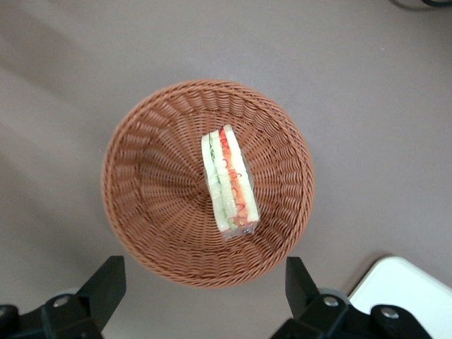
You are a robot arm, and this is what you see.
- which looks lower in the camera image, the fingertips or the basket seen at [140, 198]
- The fingertips are lower in the camera image.
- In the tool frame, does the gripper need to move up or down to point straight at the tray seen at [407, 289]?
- In the gripper's frame, pointing straight at the tray seen at [407, 289] requires the gripper to move down.
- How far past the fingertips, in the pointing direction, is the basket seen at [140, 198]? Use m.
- About 0.26 m along the axis.
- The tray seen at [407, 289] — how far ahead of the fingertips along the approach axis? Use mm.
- Estimated 258 mm.
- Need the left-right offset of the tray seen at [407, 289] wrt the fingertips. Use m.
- About 0.31 m to the right, I think.
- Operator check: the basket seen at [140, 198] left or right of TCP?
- For the basket seen at [140, 198], it's left.
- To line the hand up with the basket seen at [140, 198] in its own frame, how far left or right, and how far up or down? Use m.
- It's 0.12 m to the left and 0.03 m down.
